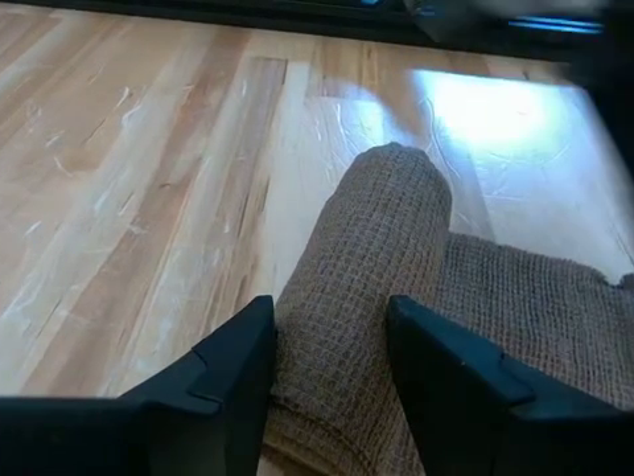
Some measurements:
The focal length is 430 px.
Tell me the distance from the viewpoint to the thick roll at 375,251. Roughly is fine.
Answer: 12 cm
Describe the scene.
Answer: A black gripper reaches toward a bunched, brown ribbed fabric on a striped wooden surface. Bright light reflects off the shiny surface at the upper right, and a dark object runs along the far edge.
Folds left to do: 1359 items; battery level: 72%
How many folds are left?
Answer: There are 1359 items left to fold.
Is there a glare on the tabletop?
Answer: Yes, at the upper right.
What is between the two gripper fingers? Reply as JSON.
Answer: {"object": "brown knitted cloth"}
